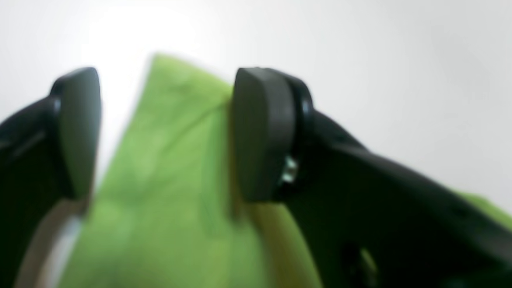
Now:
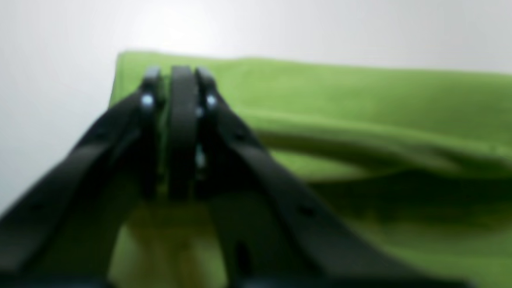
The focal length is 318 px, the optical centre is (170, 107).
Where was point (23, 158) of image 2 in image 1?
out of view
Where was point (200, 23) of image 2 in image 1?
out of view
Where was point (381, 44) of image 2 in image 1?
out of view
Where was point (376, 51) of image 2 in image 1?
out of view
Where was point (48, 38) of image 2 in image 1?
out of view
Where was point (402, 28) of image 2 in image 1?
out of view
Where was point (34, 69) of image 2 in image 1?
out of view
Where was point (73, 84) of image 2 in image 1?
out of view
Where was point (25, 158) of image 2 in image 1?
out of view
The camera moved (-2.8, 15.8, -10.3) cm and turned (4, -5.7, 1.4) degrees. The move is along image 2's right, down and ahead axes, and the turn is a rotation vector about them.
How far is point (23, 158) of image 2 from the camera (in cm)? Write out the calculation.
In image 1: out of view, so can't triangulate
Depth by eye ≈ 18.6 cm
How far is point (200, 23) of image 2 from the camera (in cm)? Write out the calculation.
In image 1: out of view, so can't triangulate
Depth by eye ≈ 21.5 cm
